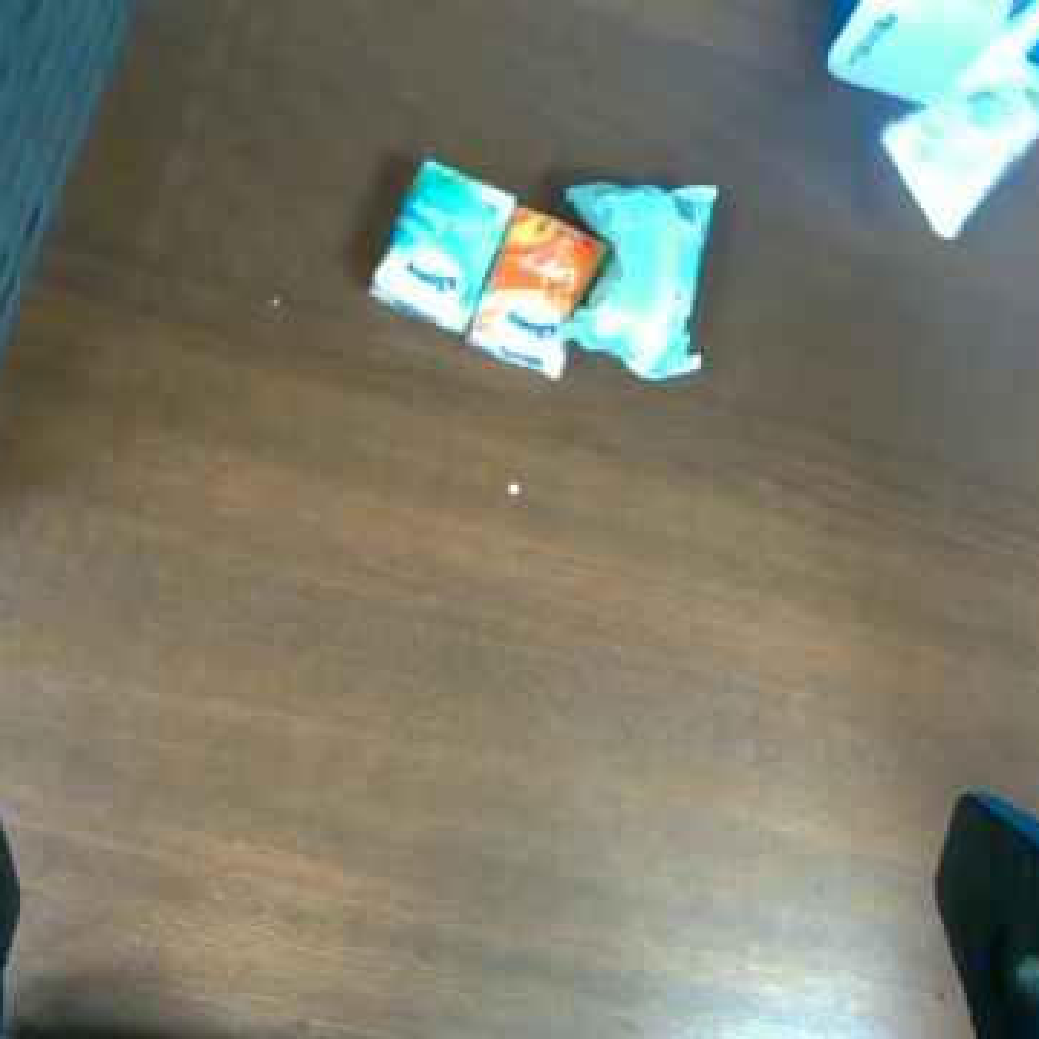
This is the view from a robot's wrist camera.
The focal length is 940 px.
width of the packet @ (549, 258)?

43 mm

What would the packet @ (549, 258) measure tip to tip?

75 mm

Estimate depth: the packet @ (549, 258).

469 mm

